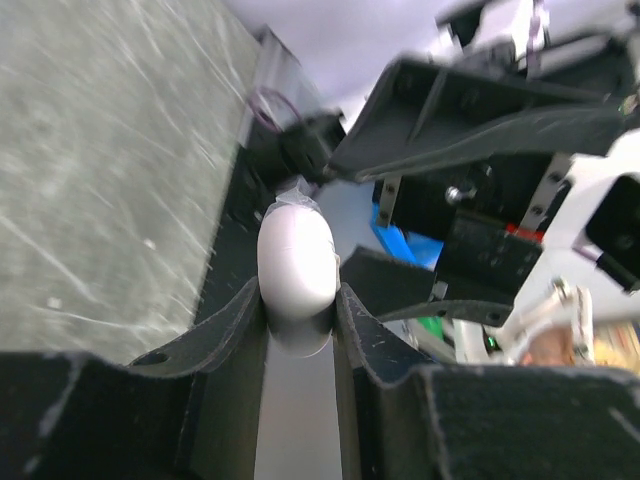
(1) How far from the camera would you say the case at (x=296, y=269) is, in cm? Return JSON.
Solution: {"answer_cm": 11.0}
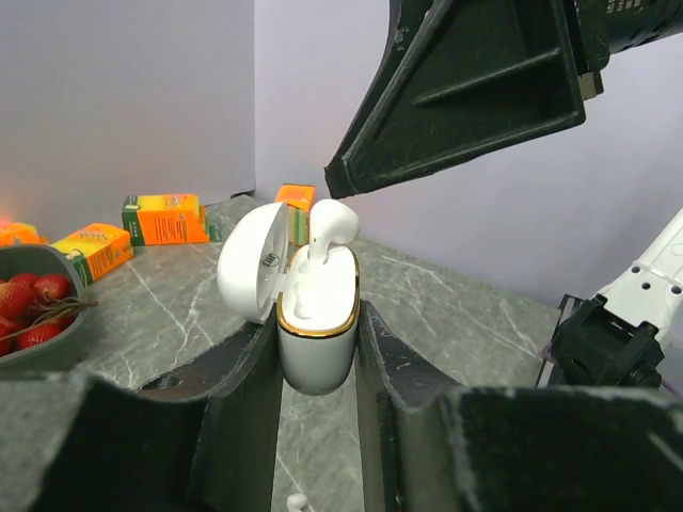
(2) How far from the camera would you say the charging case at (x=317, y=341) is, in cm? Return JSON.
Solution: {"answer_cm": 10.7}
